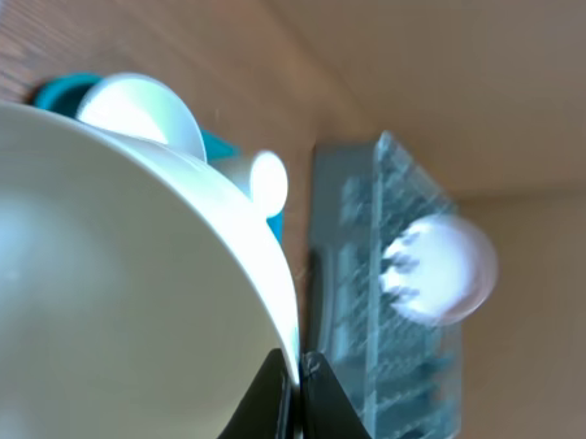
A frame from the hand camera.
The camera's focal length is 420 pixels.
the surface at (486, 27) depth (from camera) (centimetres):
56.6
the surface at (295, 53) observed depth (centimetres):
61.6
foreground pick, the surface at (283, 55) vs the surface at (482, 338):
surface at (283, 55)
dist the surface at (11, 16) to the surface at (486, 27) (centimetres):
54.7
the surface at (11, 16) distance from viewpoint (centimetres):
28.9
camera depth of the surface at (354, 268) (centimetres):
57.8
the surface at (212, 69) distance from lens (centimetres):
46.0
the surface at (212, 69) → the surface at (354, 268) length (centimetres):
31.0
